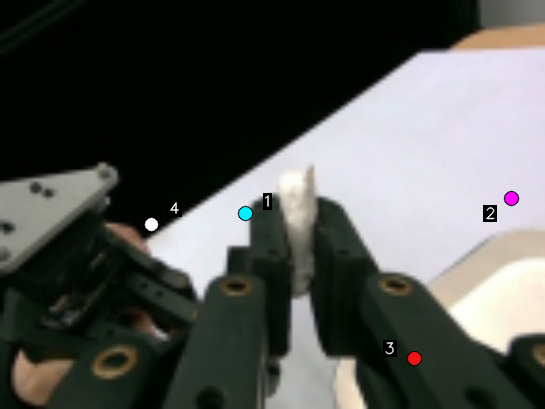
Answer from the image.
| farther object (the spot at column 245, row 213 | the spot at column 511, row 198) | the spot at column 245, row 213 |
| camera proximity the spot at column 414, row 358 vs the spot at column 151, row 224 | the spot at column 414, row 358 |
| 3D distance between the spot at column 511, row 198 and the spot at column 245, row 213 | 253 millimeters |
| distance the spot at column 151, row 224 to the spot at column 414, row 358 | 1087 millimeters |
